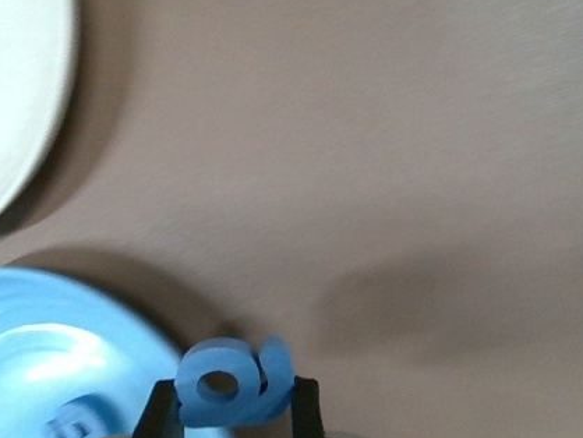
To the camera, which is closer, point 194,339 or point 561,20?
point 561,20

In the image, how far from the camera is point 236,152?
8.15 inches

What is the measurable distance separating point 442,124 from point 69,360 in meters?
0.180

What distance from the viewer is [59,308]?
8.74 inches

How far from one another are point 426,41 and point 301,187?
6.7 centimetres

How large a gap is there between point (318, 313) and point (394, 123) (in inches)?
2.96

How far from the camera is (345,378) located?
0.674ft

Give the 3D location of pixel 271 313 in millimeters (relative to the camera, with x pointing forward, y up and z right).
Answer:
(210, -36, -8)

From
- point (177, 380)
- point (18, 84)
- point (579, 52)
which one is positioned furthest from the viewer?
point (18, 84)

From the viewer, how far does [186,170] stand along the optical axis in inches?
8.37

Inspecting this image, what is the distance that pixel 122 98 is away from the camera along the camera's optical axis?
0.709ft

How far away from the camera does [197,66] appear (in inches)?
8.16

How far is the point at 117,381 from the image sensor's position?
0.224m

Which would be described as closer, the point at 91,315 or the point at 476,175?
the point at 476,175

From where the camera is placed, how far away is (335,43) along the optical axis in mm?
194

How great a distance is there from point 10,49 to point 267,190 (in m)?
0.128

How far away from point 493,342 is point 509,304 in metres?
0.015

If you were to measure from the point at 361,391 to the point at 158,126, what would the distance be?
0.425 feet

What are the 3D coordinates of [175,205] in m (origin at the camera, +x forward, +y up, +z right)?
(0.215, 0.005, -0.047)

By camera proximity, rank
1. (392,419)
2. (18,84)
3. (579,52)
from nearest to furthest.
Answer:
(579,52), (392,419), (18,84)

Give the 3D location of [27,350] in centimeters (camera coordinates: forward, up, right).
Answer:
(23.4, -5.8, -11.7)

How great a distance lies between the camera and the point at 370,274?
19.9cm
